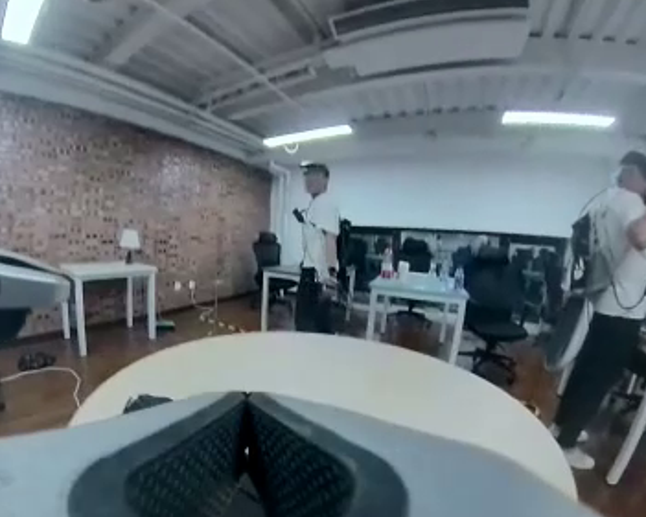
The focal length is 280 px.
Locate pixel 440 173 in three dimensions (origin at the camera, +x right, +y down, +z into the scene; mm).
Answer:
(1817, -1254, 4137)

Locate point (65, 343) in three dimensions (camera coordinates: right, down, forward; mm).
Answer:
(-2301, 821, 1780)

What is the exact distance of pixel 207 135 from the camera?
333.8 centimetres

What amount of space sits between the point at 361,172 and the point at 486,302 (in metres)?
2.83

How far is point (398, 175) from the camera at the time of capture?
4.38 m

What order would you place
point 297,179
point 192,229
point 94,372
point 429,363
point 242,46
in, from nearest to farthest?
point 429,363, point 94,372, point 242,46, point 192,229, point 297,179

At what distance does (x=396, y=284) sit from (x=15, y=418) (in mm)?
2859

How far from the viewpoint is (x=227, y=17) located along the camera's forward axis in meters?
1.79

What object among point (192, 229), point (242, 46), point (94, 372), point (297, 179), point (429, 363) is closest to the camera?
point (429, 363)

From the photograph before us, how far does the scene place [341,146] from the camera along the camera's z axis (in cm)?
409.9

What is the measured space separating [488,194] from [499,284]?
1836 millimetres

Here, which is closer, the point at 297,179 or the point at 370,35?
the point at 370,35

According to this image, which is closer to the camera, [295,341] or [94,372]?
[295,341]

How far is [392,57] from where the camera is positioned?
2.08 metres

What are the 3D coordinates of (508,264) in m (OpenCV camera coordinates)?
(1.901, 0.060, 2.711)

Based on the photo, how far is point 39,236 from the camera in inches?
65.84

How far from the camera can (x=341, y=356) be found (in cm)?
89.7

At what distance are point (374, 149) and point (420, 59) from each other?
1851 millimetres

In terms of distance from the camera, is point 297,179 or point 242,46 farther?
point 297,179

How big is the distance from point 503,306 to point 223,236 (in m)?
3.66

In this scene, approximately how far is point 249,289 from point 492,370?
12.290ft

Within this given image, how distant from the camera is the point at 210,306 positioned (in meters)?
3.72

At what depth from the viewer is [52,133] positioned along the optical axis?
1.65 metres
